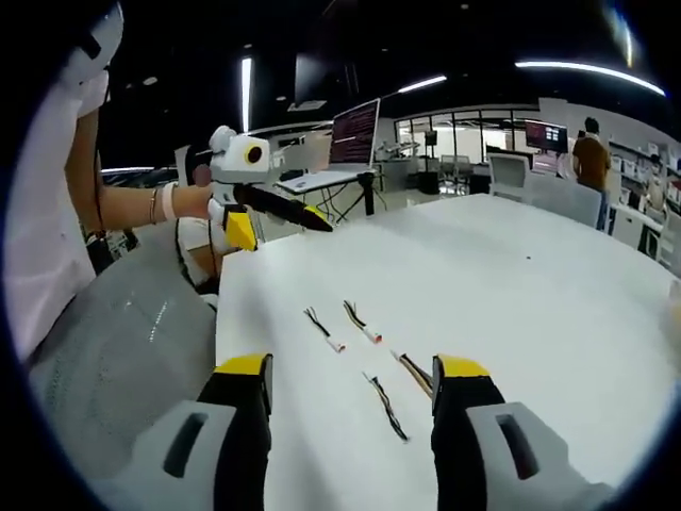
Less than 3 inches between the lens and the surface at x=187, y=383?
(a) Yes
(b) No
b
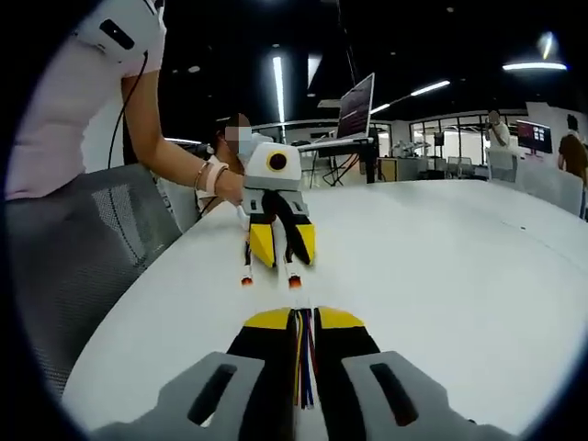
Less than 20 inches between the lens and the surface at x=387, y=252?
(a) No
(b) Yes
b
